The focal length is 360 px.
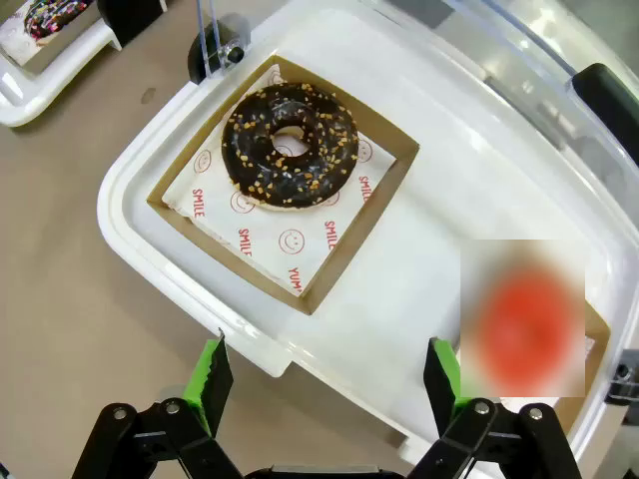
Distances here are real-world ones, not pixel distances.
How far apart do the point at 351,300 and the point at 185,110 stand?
0.181 metres

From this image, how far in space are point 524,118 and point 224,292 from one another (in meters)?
0.298

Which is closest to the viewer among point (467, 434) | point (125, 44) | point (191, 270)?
point (467, 434)

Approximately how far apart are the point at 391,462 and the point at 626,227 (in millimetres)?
341

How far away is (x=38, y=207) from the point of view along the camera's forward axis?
0.763 ft

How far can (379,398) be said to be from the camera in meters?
0.235

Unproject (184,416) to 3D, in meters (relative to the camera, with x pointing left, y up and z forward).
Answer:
(0.038, -0.047, 0.088)

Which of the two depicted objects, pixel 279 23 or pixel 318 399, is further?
pixel 279 23

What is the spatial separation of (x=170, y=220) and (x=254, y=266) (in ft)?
0.213

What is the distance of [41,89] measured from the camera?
22.2 centimetres

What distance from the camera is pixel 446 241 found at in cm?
26.5

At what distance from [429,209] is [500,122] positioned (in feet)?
0.390

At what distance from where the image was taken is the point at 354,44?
0.284 m

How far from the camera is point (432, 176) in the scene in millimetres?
273

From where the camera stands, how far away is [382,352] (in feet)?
0.804

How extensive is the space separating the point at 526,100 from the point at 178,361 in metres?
0.367

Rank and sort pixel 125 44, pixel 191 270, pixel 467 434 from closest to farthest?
pixel 467 434 → pixel 191 270 → pixel 125 44

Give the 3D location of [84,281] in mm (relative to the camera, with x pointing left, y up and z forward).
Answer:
(177, -25, 230)

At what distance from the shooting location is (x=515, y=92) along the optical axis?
27.8 cm

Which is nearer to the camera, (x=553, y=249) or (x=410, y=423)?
(x=410, y=423)

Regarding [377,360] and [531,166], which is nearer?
[377,360]

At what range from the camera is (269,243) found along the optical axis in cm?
24.6

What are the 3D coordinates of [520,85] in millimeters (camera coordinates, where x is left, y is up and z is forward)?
(-186, 151, 275)
